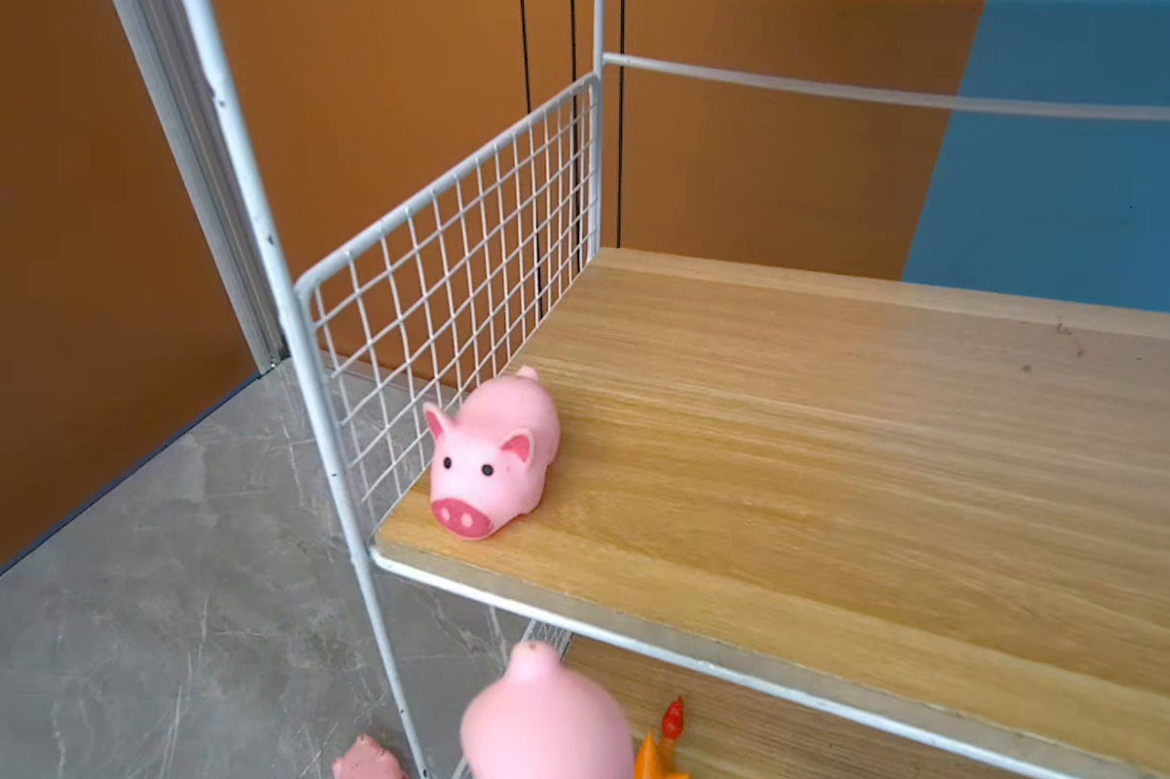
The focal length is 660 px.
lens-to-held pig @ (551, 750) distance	9 cm
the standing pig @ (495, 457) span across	4 cm
